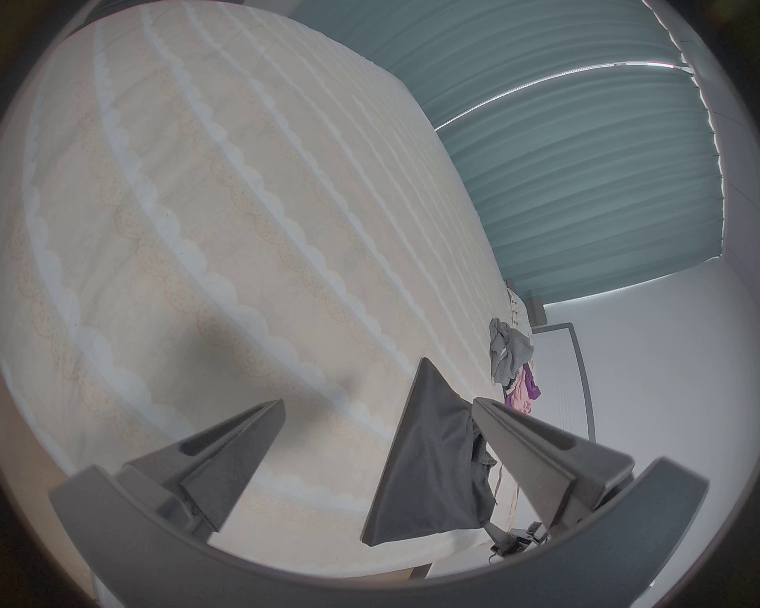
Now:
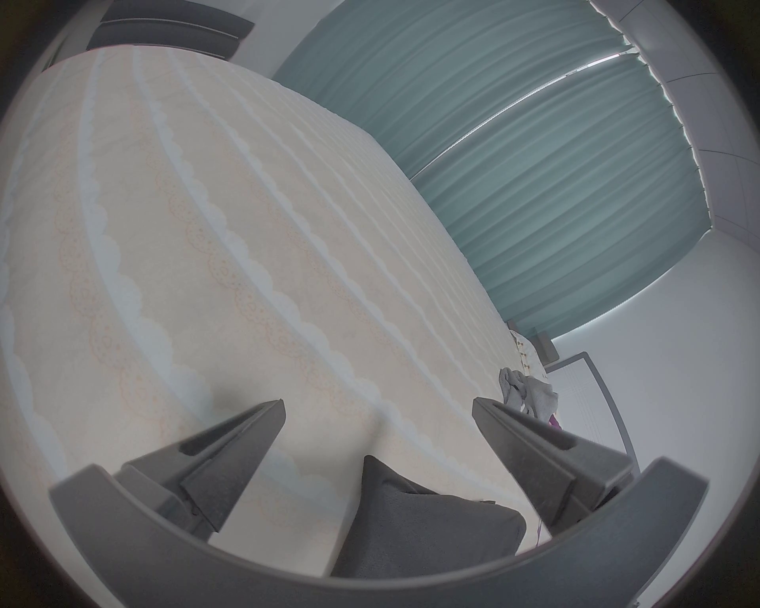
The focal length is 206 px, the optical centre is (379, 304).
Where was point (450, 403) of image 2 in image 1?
[456, 331]
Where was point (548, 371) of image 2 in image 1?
[534, 332]
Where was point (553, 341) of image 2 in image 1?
[545, 306]
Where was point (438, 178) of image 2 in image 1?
[464, 132]
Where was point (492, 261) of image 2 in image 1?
[502, 222]
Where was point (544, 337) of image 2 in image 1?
[537, 301]
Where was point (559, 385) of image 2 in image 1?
[540, 345]
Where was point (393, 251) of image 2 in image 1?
[429, 219]
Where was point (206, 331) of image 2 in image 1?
[357, 278]
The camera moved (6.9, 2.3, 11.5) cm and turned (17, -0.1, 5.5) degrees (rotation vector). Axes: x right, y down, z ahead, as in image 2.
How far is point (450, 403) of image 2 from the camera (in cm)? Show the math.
Same point in image 1: (456, 331)
Lens distortion: too large to triangulate
Depth by eye ~ 22.9 cm
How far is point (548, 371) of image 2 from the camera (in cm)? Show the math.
Same point in image 1: (534, 332)
Lens distortion: too large to triangulate
Depth by eye ~ 119.8 cm
